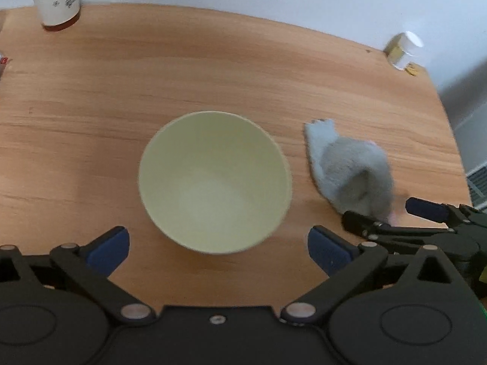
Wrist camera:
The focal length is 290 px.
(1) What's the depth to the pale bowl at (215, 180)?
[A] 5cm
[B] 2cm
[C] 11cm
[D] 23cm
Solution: [D]
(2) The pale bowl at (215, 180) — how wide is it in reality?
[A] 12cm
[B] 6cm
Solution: [A]
